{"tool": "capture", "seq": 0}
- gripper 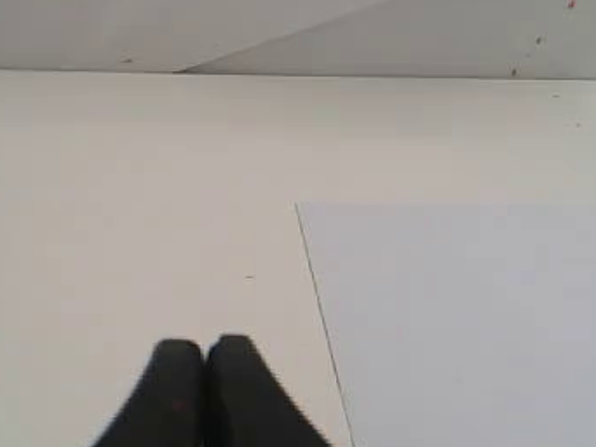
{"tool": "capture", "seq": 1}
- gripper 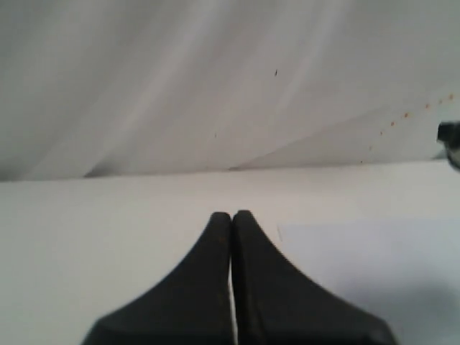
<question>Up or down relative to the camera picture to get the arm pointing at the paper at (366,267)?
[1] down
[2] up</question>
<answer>1</answer>
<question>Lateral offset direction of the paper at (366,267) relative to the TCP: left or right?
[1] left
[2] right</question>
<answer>2</answer>
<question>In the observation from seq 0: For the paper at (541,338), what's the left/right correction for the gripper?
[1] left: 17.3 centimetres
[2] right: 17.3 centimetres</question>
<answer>2</answer>
